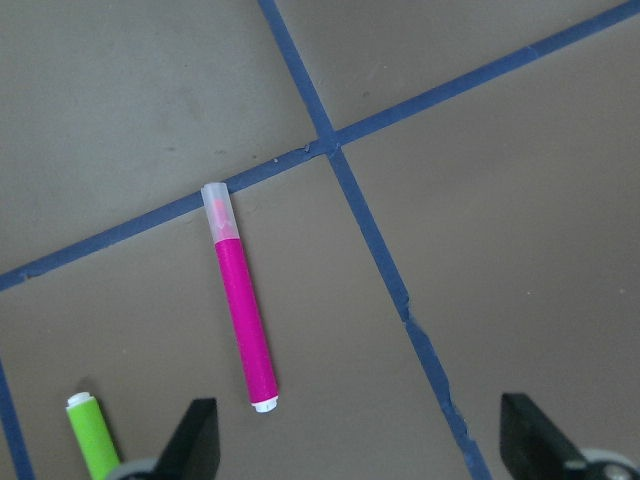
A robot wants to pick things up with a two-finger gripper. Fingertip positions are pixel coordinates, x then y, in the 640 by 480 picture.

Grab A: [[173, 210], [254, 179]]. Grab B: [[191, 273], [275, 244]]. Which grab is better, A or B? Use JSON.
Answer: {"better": "B", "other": "off_balance"}

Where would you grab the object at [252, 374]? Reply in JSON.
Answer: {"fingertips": [[210, 301], [272, 284]]}

